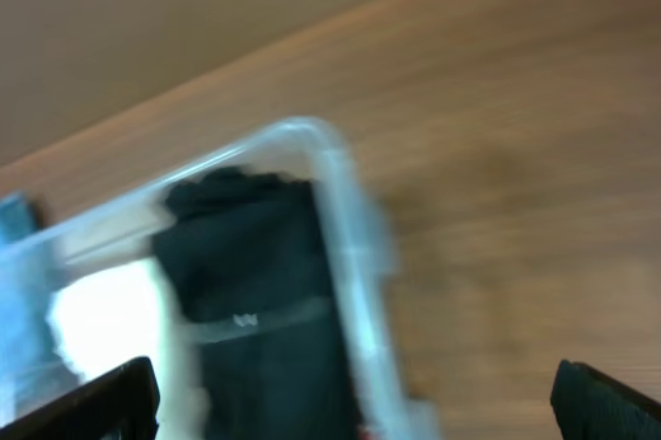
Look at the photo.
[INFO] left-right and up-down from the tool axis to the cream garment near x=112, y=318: 21.4 cm left / 14.2 cm down
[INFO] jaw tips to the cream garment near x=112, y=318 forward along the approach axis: 20.9 cm
